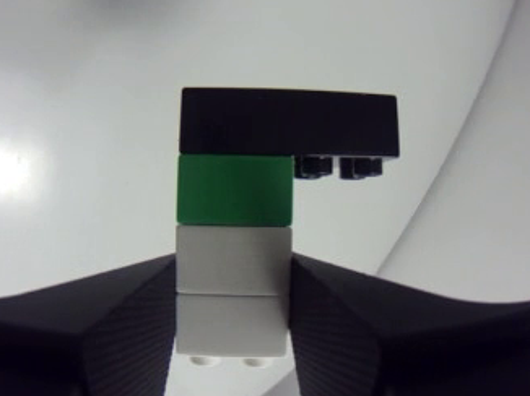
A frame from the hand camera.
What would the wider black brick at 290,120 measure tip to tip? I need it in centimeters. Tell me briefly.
Estimated 6.4 cm.
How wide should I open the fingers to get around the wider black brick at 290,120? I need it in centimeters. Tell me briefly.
About 1.8 cm.
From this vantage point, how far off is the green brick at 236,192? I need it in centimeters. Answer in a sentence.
The depth is 10.3 cm.
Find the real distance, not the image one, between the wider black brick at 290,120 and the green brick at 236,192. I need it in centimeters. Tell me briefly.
Roughly 2.5 cm in a straight line.
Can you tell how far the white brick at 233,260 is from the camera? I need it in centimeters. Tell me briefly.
10.1 cm.
